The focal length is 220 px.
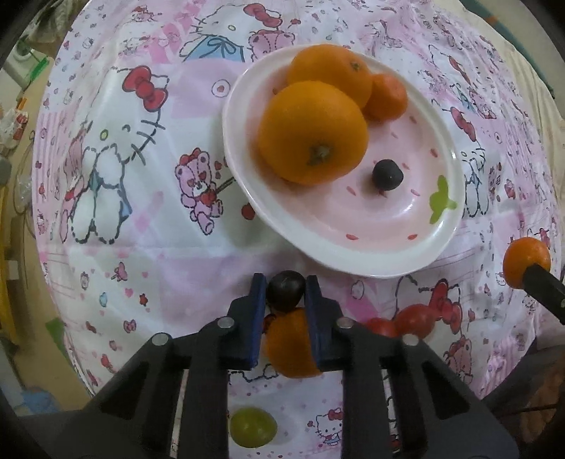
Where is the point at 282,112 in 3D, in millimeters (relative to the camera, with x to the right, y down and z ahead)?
(-1, -55, 95)

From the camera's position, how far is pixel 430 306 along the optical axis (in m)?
0.143

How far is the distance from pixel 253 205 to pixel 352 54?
126 millimetres

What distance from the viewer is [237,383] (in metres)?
0.108

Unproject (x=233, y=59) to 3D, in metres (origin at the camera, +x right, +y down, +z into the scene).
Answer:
(-0.041, -0.137, 0.135)

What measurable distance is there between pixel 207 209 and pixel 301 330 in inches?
3.40

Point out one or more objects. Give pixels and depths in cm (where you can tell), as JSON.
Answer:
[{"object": "dark grape", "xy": [285, 290], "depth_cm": 11.3}, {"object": "green grape", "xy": [253, 426]}, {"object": "small orange", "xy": [290, 344], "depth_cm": 10.1}, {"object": "mandarin", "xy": [387, 97], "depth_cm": 13.5}]

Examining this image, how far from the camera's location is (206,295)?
11.6 cm

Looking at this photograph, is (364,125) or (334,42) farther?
(334,42)

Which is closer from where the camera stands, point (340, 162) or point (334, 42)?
point (340, 162)

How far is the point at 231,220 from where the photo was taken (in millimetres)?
127

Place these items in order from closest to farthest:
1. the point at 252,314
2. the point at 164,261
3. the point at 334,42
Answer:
the point at 252,314, the point at 164,261, the point at 334,42

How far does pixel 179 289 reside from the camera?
0.364ft

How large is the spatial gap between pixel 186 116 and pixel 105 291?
0.406ft

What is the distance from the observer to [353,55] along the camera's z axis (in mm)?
111

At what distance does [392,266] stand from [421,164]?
4.26 inches

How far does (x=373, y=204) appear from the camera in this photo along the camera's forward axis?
0.486 ft

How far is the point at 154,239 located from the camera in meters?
0.108
